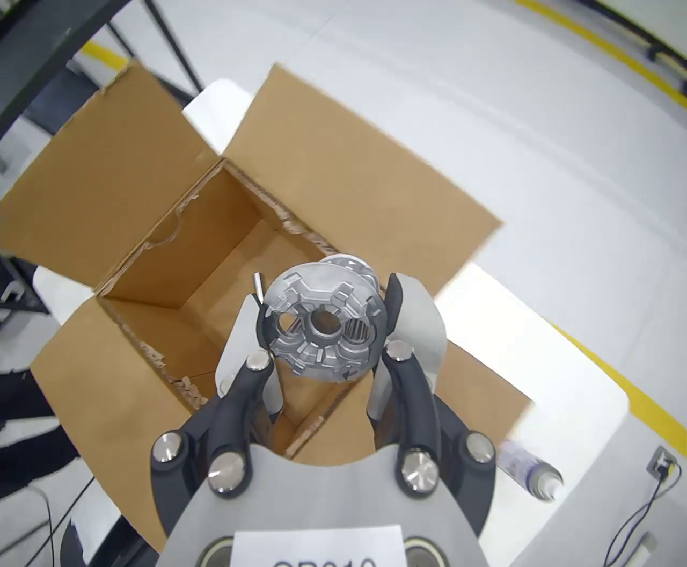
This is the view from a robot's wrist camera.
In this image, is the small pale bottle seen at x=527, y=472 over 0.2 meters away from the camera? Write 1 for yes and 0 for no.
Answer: 1
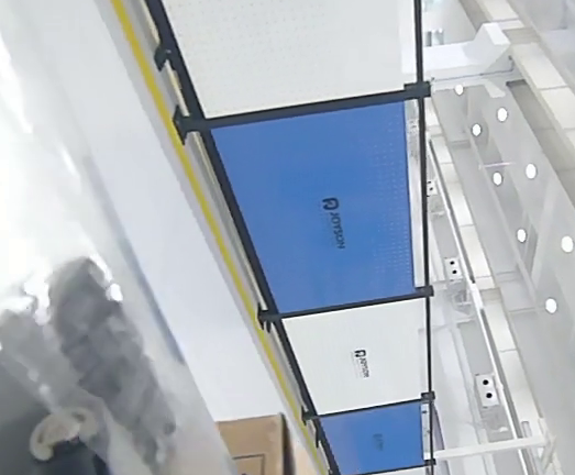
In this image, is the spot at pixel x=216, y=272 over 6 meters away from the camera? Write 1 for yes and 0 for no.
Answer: 0
